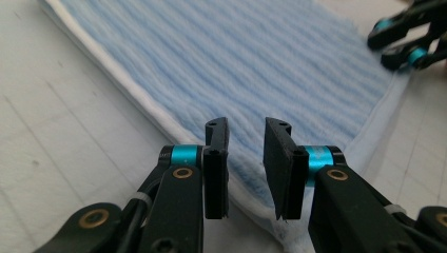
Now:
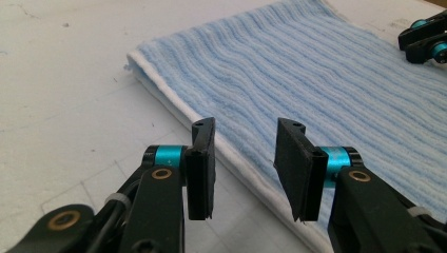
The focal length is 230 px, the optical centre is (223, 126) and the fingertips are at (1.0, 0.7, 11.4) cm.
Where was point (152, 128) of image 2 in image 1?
[60, 68]
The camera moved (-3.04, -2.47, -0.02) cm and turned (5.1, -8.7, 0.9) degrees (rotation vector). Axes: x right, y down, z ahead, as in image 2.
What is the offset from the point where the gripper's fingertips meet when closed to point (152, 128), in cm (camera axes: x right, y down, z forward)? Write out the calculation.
Match in image 1: (60, 68)
Lens distortion: small
With the camera's turn undone = (60, 68) rotated by (-5.1, 8.7, -0.9) degrees = (109, 95)
Disparity in x = 109 − 152 = -43 px
Pixels from centre = 109 − 223 = -114 px
Depth = (focal length × move right − pixels from centre × move ahead) ÷ disparity = (230 × (-3.04) − (-114) × (-0.02)) ÷ (-43) = (-699.2 − 2.28) ÷ (-43) = -701.48 ÷ (-43) = 16.3 cm
Right of the camera = (x − centre x) × depth ÷ focal length = (152 − 223) × 16.3 ÷ 230 = -5.0 cm
Down from the camera = (y − centre y) × depth ÷ focal length = (128 − 126) × 16.3 ÷ 230 = 0.1 cm
Offset = (right, down, depth) − fingertips = (-5.0, 0.1, 16.3) − (1.0, 0.7, 11.4) = (-6.0, -0.6, 4.9) cm
Between the fingers? no
